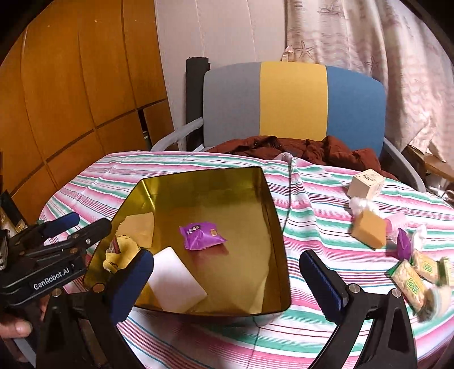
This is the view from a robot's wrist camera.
**Question:** Would you say the purple packet is wider than 0.1 metres?
**Answer:** No

**Question:** How far into the scene is the purple packet, counting from the camera?
**Answer:** About 0.254 metres.

